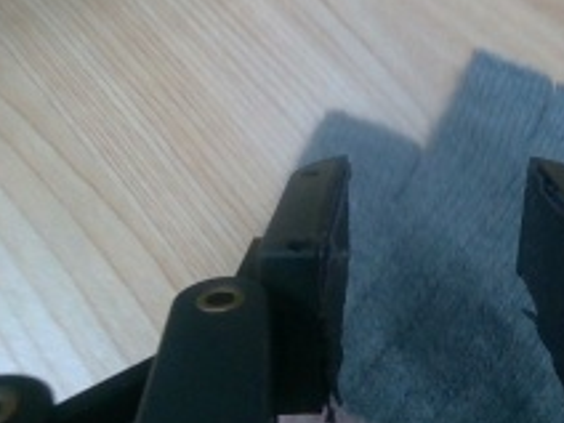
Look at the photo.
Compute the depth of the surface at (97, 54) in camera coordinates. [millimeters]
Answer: 185 mm
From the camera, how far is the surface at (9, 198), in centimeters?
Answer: 16.9 cm
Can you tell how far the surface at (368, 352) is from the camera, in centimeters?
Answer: 10.7 cm
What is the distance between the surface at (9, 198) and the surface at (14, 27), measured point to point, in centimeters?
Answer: 6.0 cm
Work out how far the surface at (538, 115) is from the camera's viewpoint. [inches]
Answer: 5.8 in
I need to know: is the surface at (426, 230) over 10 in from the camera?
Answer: No
